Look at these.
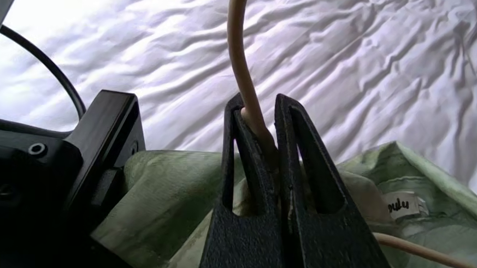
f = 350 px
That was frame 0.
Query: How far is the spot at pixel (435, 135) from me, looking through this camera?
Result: I'd estimate 51.9 centimetres.
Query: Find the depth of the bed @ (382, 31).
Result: About 58.1 centimetres from the camera.
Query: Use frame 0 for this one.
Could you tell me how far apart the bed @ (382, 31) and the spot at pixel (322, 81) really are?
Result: Straight line: 14.3 centimetres.
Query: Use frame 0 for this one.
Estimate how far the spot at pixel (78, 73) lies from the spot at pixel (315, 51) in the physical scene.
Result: About 38.5 centimetres apart.
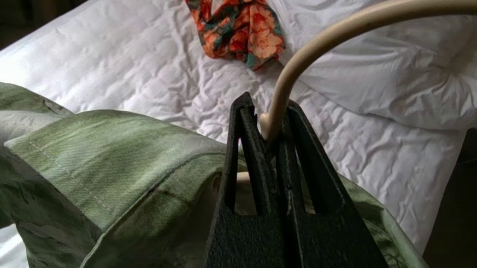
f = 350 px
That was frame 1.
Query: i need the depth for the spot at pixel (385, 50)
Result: Maybe 93.6 centimetres.
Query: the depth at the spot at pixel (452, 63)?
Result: That's 104.3 centimetres.
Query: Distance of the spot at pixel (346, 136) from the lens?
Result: 100.9 centimetres.
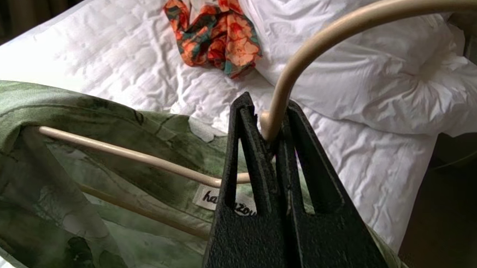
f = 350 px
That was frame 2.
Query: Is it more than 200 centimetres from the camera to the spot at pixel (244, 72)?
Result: No
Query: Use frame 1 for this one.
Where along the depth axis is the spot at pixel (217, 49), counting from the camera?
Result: 103.0 centimetres or so.
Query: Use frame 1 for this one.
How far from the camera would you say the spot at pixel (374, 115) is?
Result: Around 106.3 centimetres.
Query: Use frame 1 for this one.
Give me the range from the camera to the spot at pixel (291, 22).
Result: About 100.7 centimetres from the camera.
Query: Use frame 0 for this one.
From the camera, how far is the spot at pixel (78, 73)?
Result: Maybe 56.0 centimetres.
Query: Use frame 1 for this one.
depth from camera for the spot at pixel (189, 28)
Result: The spot at pixel (189, 28) sits about 108.6 centimetres away.
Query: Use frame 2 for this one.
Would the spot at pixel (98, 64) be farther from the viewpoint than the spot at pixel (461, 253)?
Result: No
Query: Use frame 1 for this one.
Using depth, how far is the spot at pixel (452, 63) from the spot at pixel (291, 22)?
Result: Straight line: 50.8 centimetres.
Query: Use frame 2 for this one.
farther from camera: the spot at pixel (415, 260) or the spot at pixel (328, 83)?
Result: The spot at pixel (415, 260) is deeper.
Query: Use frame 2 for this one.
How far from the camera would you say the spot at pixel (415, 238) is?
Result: 169.1 centimetres from the camera.
